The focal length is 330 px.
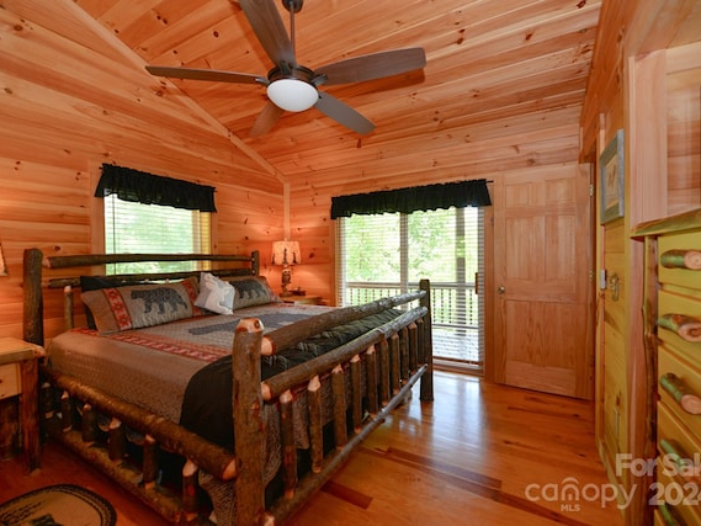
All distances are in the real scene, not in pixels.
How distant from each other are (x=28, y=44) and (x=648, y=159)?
3731 mm

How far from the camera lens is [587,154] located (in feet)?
8.76

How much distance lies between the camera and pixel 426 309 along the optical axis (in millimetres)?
2752

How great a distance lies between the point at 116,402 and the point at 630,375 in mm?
2351

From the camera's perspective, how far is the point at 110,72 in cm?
269

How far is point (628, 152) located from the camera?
140 centimetres

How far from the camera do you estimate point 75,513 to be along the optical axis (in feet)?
5.28

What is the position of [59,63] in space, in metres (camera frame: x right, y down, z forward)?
(-2.15, -1.48, 2.42)

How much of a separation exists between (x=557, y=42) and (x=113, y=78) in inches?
134

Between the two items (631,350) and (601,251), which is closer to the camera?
(631,350)

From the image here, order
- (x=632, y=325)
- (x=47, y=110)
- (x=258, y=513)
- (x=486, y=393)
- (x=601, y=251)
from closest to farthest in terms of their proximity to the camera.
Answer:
1. (x=258, y=513)
2. (x=632, y=325)
3. (x=601, y=251)
4. (x=47, y=110)
5. (x=486, y=393)

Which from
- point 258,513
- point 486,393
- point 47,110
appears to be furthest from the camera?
point 486,393

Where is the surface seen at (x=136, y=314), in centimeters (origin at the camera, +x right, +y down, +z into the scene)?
(-148, 36, 226)

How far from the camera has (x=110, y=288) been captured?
2.32 metres

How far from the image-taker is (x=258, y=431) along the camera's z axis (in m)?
1.08

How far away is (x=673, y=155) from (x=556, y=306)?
1.94 metres

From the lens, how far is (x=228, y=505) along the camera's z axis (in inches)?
45.7

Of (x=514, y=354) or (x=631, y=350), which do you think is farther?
(x=514, y=354)

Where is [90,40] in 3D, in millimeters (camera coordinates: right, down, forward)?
(-2032, -1743, 2560)

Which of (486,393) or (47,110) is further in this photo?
(486,393)

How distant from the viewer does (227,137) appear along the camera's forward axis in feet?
12.1

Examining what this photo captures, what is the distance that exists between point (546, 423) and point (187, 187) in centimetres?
372

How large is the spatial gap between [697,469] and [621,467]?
3.25 ft
